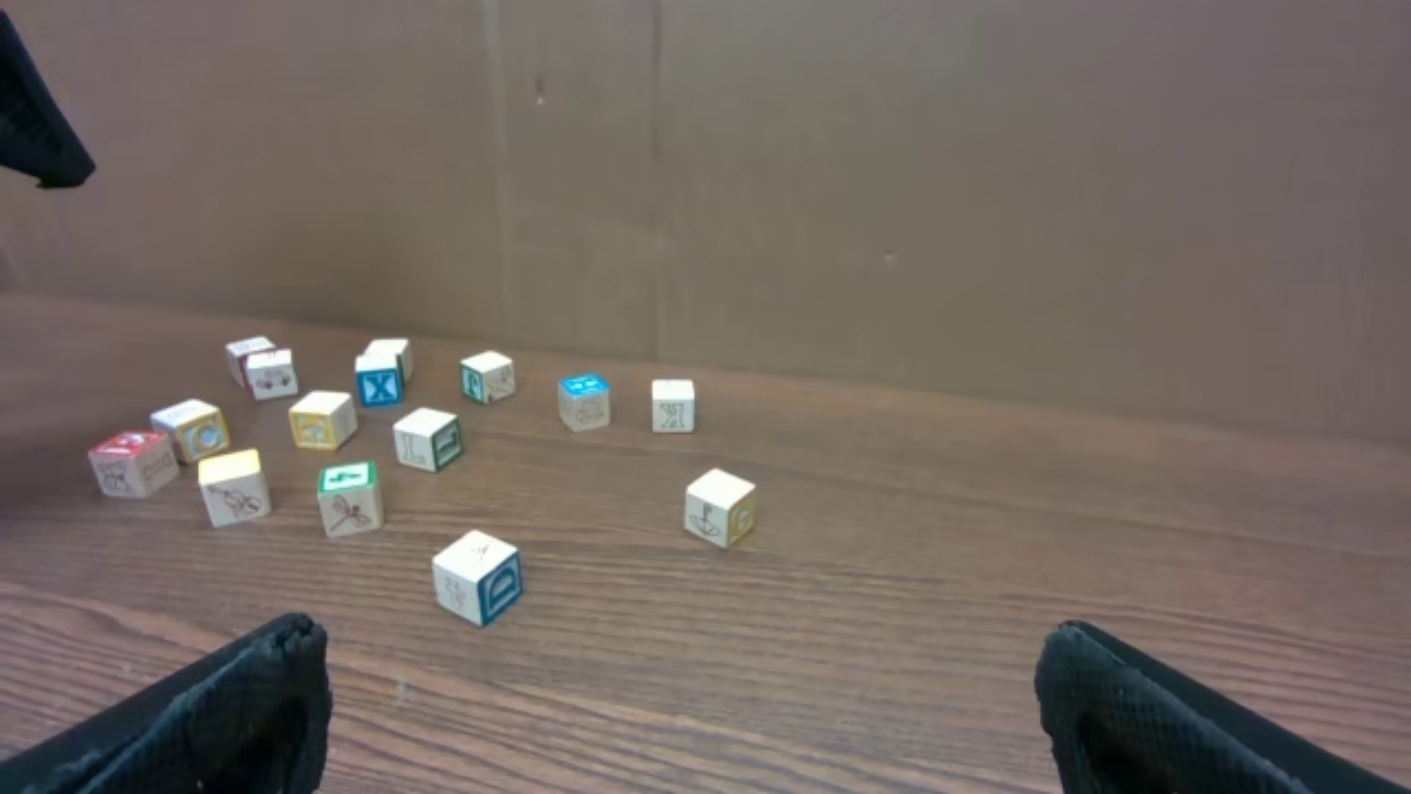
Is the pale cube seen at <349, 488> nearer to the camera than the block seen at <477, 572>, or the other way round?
The block is closest.
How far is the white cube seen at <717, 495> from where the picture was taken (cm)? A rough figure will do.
41 centimeters or so.
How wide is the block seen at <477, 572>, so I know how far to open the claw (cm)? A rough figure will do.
Just about 5 centimeters.
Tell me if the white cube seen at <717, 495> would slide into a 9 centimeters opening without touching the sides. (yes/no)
yes
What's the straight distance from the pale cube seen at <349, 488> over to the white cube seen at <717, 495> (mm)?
About 207 millimeters apart.
